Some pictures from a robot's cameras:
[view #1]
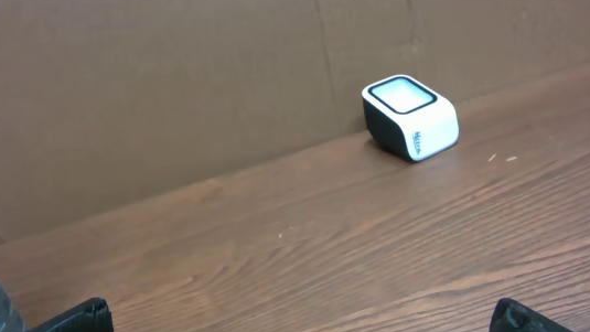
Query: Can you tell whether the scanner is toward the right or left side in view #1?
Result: right
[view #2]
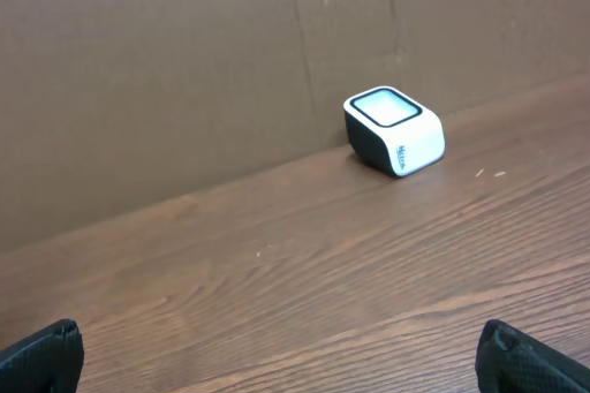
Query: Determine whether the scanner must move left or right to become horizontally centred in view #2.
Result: left
